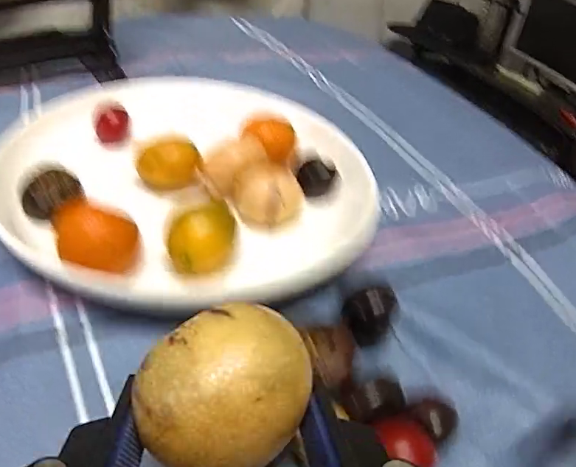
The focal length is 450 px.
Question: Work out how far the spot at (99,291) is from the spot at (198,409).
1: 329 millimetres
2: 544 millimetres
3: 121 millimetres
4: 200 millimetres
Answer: 3: 121 millimetres

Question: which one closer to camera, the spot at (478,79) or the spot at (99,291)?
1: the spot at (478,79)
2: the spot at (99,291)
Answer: 2: the spot at (99,291)

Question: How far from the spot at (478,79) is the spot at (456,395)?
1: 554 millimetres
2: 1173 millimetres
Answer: 2: 1173 millimetres

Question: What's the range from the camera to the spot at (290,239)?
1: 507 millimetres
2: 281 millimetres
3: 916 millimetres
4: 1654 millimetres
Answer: 2: 281 millimetres

